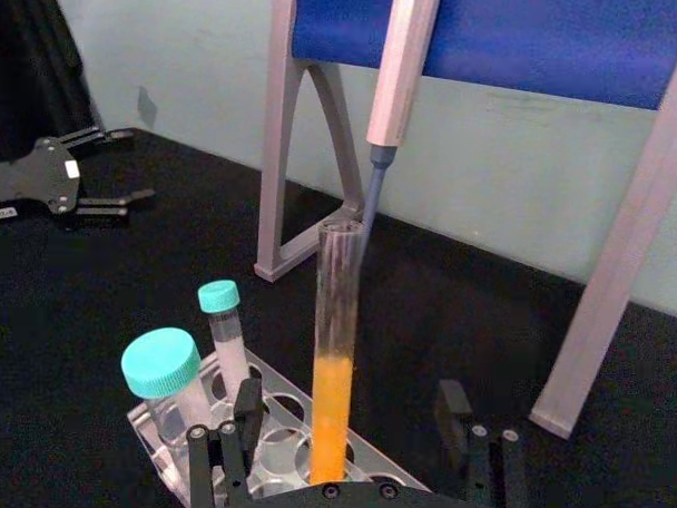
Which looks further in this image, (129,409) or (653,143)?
(129,409)

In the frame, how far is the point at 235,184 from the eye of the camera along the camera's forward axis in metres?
0.62

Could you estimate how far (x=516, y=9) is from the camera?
24.6 cm

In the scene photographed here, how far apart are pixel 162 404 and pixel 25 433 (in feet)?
0.62

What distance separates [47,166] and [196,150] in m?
0.39

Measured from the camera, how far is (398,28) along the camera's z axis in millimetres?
259

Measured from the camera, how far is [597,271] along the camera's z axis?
0.831 feet

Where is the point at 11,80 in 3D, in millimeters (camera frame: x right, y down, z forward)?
(-612, -325, 802)

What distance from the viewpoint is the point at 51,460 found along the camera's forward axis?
0.29 meters

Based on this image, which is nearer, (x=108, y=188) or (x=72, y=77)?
(x=108, y=188)

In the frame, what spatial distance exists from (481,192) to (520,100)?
0.10 metres

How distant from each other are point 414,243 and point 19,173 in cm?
37.1

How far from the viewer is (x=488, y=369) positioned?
0.34m

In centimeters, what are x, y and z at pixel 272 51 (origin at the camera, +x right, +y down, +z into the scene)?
(-5.4, -16.6, 35.7)

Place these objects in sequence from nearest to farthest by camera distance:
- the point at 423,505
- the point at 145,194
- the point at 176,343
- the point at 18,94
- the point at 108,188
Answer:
the point at 423,505 → the point at 176,343 → the point at 145,194 → the point at 108,188 → the point at 18,94

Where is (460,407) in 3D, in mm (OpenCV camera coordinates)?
(41, 51, 147)

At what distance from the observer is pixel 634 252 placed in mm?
239

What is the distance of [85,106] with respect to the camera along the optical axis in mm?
884

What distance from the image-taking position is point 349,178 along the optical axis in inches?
19.49

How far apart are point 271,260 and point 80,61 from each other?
701 mm

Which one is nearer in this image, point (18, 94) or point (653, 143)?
point (653, 143)

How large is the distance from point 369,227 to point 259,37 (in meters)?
0.34

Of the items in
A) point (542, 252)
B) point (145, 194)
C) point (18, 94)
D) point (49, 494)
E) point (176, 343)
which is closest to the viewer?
point (176, 343)
